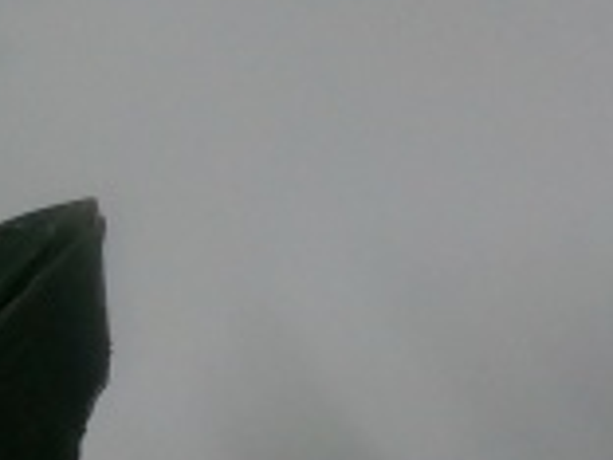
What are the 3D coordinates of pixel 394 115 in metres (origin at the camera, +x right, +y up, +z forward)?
(0.025, 0.032, 0.238)

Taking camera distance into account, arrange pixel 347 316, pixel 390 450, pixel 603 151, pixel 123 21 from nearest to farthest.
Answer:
1. pixel 390 450
2. pixel 347 316
3. pixel 603 151
4. pixel 123 21

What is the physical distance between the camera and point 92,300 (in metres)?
0.089

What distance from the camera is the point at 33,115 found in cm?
25.8

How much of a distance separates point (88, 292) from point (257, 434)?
96 mm

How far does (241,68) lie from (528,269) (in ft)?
0.372

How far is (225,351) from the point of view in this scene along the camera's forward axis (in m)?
0.191

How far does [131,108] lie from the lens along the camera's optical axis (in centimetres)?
25.5

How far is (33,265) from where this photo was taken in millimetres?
80

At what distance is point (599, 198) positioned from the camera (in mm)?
207

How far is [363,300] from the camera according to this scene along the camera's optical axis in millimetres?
196

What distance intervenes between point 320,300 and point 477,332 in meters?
0.037

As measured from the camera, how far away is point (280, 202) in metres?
0.220

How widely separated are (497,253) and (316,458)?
0.065 meters

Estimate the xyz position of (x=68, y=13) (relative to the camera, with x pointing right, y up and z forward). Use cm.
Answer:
(-8.1, 7.4, 29.6)

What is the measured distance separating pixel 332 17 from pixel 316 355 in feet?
0.428

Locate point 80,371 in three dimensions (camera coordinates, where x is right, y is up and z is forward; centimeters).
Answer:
(-2.2, -1.4, 8.6)

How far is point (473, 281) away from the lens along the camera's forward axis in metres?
0.195

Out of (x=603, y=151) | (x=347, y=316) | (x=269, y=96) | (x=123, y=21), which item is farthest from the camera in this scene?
(x=123, y=21)

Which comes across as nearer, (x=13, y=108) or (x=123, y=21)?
(x=13, y=108)

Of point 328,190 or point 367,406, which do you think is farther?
point 328,190

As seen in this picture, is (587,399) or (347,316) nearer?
(587,399)

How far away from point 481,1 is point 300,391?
0.151m
